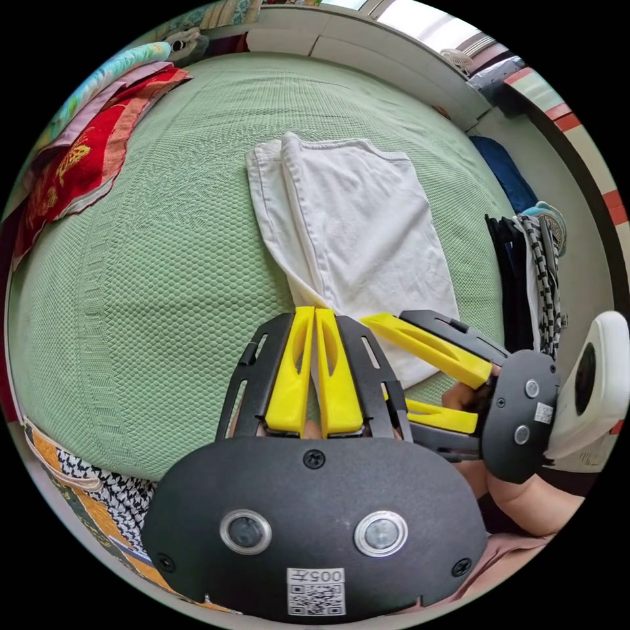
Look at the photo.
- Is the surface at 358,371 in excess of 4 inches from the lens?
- no
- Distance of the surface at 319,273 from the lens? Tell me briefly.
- The estimated depth of the surface at 319,273 from the camera is 0.192 metres.
